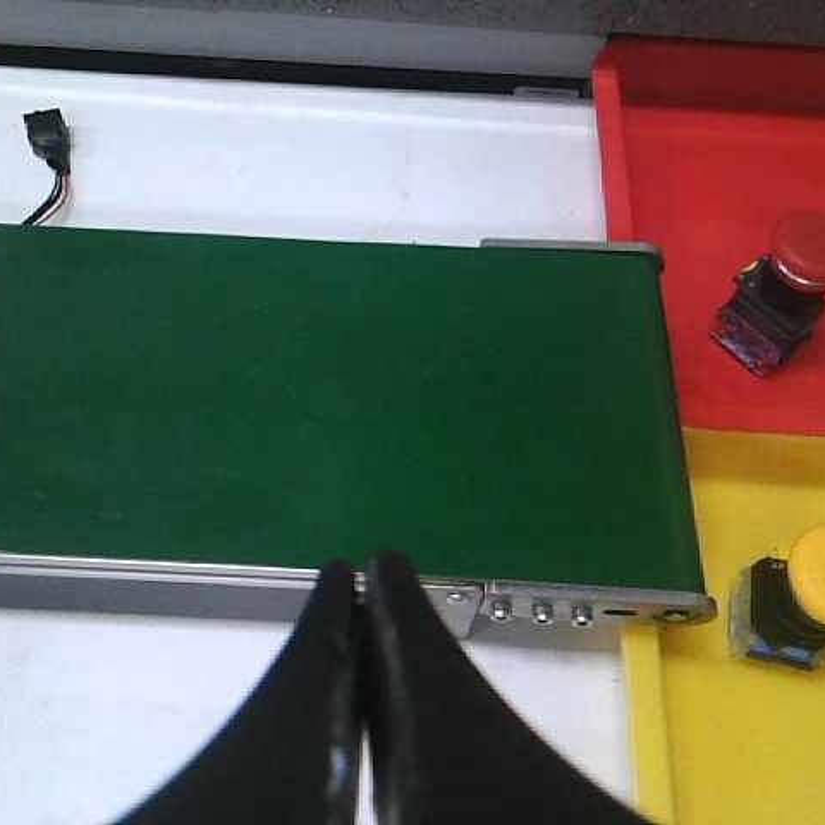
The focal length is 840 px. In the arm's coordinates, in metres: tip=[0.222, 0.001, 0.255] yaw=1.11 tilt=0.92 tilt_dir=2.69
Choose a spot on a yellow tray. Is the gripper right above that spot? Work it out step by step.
Yellow tray: pixel (760, 743)
Spot straight below the gripper: (389, 821)
Offset right in the image: about 0.144 m
Offset up in the image: about 0.025 m
Image right, in the arm's axes = (cos(yaw), sin(yaw)) = (cos(1.11), sin(1.11)) = (0.445, 0.896)
Image up, in the arm's axes = (-sin(yaw), cos(yaw)) = (-0.896, 0.445)
Move = offset right * image right + offset up * image up = 0.144 * (0.445, 0.896) + 0.025 * (-0.896, 0.445) = (0.042, 0.140) m
Goal = tip + move = (0.222, 0.001) + (0.042, 0.140) = (0.264, 0.141) m
Length of the move = sqrt(0.042^2 + 0.140^2) = 0.146 m
Lined up (within 0.02 m)? 0.146 >= 0.02, so no
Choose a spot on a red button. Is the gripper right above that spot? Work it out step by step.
Red button: pixel (817, 248)
Spot straight below the gripper: (389, 821)
Offset right in the image: about 0.183 m
Offset up in the image: about 0.203 m
Image right, in the arm's axes = (cos(yaw), sin(yaw)) = (cos(1.11), sin(1.11)) = (0.445, 0.896)
Image up, in the arm's axes = (-sin(yaw), cos(yaw)) = (-0.896, 0.445)
Move = offset right * image right + offset up * image up = 0.183 * (0.445, 0.896) + 0.203 * (-0.896, 0.445) = (-0.100, 0.254) m
Goal = tip + move = (0.222, 0.001) + (-0.100, 0.254) = (0.122, 0.255) m
Length of the move = sqrt((-0.100)^2 + 0.254^2) = 0.273 m
Lined up (within 0.02 m)? 0.273 >= 0.02, so no
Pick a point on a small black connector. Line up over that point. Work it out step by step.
Small black connector: pixel (48, 136)
Spot straight below the gripper: (389, 821)
Offset right in the image: about -0.180 m
Offset up in the image: about 0.342 m
Image right, in the arm's axes = (cos(yaw), sin(yaw)) = (cos(1.11), sin(1.11)) = (0.445, 0.896)
Image up, in the arm's axes = (-sin(yaw), cos(yaw)) = (-0.896, 0.445)
Move = offset right * image right + offset up * image up = -0.180 * (0.445, 0.896) + 0.342 * (-0.896, 0.445) = (-0.387, -0.009) m
Goal = tip + move = (0.222, 0.001) + (-0.387, -0.009) = (-0.165, -0.008) m
Length of the move = sqrt((-0.387)^2 + (-0.009)^2) = 0.387 m
Lined up before moving (within 0.02 m)? 0.387 >= 0.02, so no
